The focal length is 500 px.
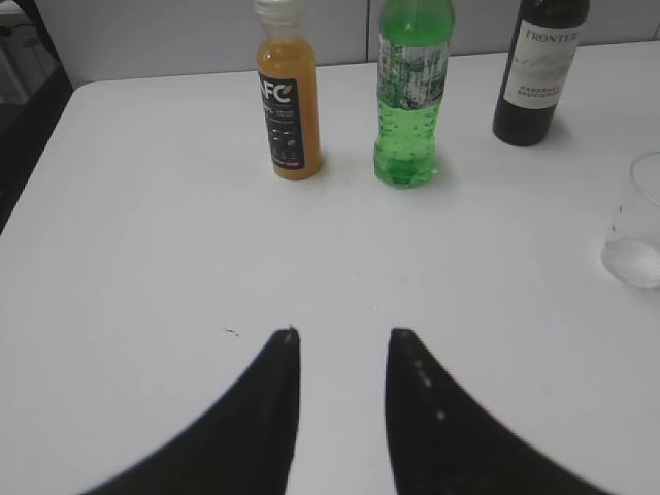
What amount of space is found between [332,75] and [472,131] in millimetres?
212

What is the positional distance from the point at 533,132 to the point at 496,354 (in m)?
0.277

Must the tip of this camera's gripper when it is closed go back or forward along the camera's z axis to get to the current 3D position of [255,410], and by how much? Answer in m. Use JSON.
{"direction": "back", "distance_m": 0.038}

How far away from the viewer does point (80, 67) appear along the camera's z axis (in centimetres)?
68.0

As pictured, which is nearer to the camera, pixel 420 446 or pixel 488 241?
pixel 420 446

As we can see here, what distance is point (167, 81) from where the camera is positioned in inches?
26.80

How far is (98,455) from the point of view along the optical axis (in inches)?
13.54

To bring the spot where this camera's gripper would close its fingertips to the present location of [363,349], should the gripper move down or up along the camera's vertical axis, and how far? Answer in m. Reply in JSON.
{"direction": "down", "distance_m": 0.059}

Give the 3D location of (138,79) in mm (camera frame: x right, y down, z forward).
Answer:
(-262, -206, 686)

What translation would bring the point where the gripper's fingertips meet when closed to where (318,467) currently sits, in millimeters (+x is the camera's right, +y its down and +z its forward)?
(-12, 123, 217)

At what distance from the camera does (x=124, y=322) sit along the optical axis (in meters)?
0.417

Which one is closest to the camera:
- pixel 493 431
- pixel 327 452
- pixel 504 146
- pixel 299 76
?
pixel 493 431

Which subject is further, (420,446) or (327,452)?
(327,452)

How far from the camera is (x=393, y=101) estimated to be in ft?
1.489

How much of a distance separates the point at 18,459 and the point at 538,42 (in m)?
0.537

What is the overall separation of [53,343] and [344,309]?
23.3 centimetres

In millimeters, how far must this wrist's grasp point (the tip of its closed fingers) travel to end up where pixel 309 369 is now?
276

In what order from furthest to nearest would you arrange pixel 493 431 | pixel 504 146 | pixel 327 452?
pixel 504 146 > pixel 327 452 > pixel 493 431

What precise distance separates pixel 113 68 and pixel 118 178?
225mm

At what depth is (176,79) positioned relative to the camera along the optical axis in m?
0.685

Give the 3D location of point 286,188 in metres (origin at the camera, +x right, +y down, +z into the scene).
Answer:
(-0.050, -0.047, 0.532)

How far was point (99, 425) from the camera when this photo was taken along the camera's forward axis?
0.358 m

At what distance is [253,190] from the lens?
53.0 centimetres

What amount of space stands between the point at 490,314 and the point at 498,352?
0.116 feet

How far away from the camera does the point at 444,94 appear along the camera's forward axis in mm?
653

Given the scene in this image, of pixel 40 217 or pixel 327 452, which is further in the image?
pixel 40 217

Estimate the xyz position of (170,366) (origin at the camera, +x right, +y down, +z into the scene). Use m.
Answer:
(-0.124, 0.102, 0.389)
